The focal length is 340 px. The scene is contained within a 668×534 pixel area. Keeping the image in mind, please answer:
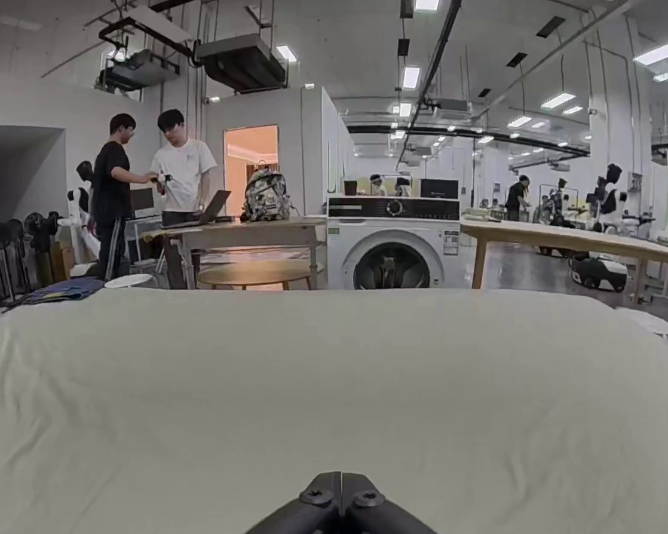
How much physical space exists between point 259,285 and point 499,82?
8.706 meters

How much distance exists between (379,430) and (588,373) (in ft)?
1.330

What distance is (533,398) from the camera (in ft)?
1.351

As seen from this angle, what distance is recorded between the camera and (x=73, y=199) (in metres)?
3.064

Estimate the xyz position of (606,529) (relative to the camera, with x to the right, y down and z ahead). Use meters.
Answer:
(0.260, 0.230, 0.179)

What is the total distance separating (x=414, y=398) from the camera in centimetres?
43.3

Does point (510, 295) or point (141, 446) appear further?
point (510, 295)

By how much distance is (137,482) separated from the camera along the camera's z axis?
0.886ft

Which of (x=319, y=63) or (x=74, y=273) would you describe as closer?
(x=74, y=273)

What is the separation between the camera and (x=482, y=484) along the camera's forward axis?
270 millimetres

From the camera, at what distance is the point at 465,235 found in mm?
1463

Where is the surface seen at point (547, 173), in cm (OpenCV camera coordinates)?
(487.2, -236.6, 679.8)

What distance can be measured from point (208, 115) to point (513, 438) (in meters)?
7.416

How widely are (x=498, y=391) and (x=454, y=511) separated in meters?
0.239

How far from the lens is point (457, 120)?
25.471 feet

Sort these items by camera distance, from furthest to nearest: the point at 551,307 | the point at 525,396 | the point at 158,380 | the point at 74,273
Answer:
the point at 74,273, the point at 551,307, the point at 158,380, the point at 525,396

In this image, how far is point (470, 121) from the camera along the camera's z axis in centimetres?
769.8

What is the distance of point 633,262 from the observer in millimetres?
3443

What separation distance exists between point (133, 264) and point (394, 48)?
7.344 metres

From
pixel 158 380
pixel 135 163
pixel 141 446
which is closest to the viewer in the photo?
pixel 141 446

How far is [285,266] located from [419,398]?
63.94 inches

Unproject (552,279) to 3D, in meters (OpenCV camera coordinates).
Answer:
(3.036, 0.069, 4.108)

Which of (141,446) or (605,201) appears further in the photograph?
(605,201)
